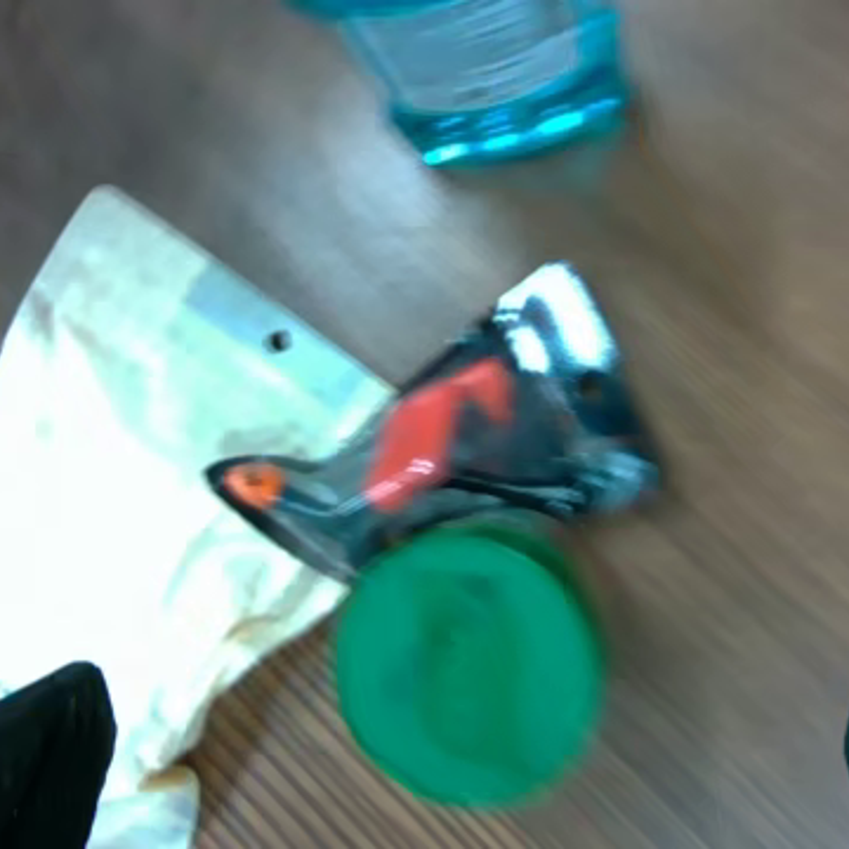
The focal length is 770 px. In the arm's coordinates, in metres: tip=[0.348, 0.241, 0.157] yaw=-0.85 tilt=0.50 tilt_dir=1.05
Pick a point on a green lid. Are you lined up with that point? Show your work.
Green lid: pixel (470, 652)
Where the gripper would land: (545, 586)
Gap right in the picture: about -0.017 m
Gap up in the picture: about -0.017 m
Picture right, in the arm's axes = (cos(yaw), sin(yaw)) = (cos(-0.85), sin(-0.85)) = (0.660, -0.751)
Picture up, in the arm's axes = (-sin(yaw), cos(yaw)) = (0.751, 0.660)
Move = gap right * picture right + gap up * picture up = -0.017 * (0.660, -0.751) + (-0.017) * (0.751, 0.660) = (-0.024, 0.002) m
New position = tip + move = (0.348, 0.241) + (-0.024, 0.002) = (0.324, 0.243) m
Length of the move = sqrt((-0.024)^2 + 0.002^2) = 0.024 m
Lined up (within 0.02 m)? 0.024 >= 0.02, so no
